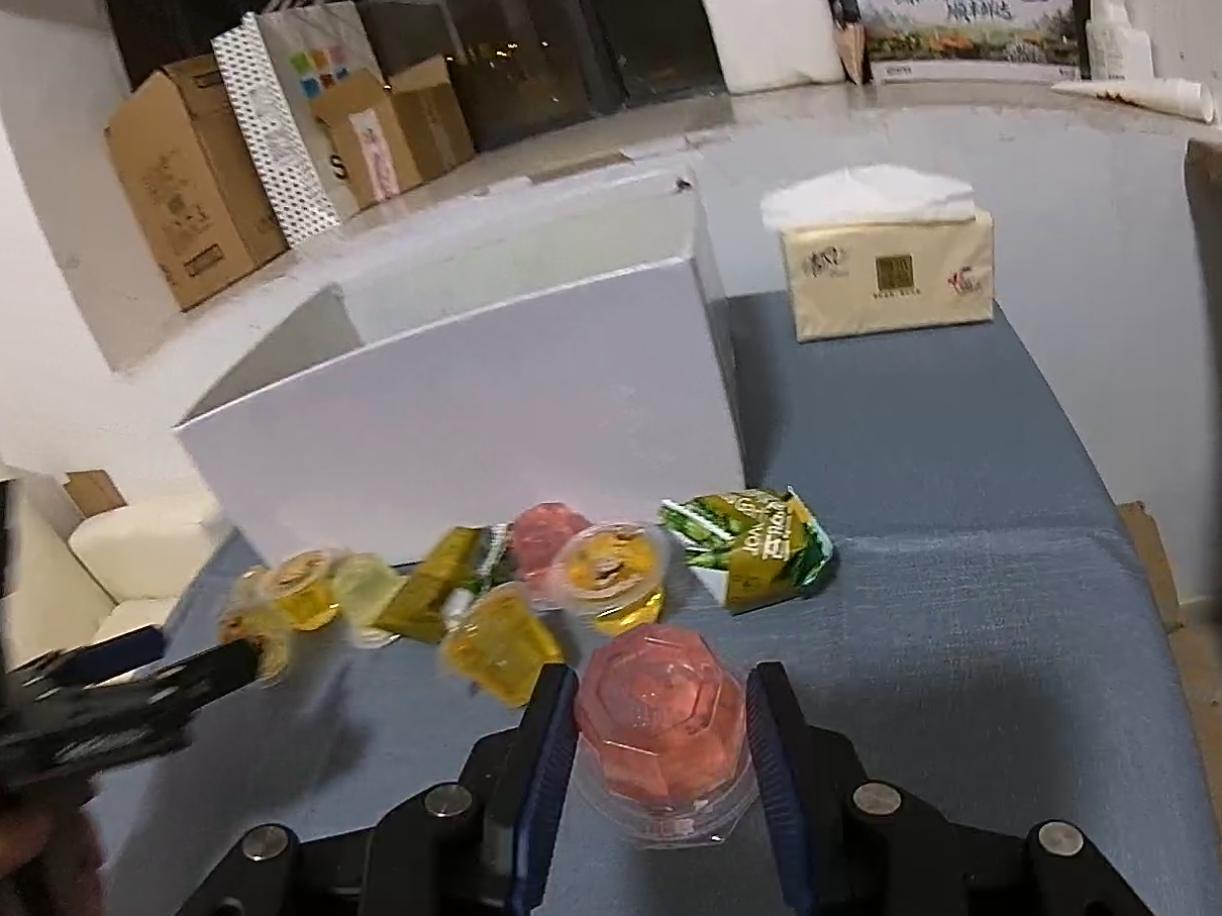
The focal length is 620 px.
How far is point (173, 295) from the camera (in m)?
0.77
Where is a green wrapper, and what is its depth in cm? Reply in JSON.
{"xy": [753, 546], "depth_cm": 21.5}
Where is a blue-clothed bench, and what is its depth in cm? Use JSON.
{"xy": [970, 683], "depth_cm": 18.7}
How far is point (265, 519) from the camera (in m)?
0.29
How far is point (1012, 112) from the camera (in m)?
0.36
